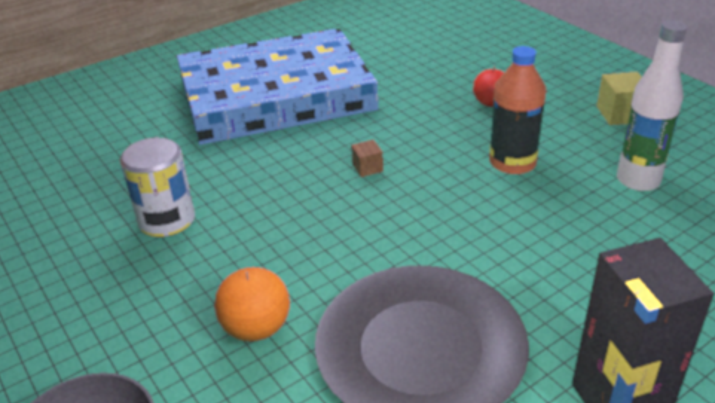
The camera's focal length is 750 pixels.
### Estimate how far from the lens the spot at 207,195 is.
1.041 m

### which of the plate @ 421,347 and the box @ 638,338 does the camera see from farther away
the plate

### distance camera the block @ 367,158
1.044 m

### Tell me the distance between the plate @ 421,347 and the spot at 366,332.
0.064 m

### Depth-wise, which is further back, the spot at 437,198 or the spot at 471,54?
the spot at 471,54

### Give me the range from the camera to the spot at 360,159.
1.041 m

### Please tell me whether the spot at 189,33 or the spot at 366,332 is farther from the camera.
the spot at 189,33

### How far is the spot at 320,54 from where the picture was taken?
1.251 m

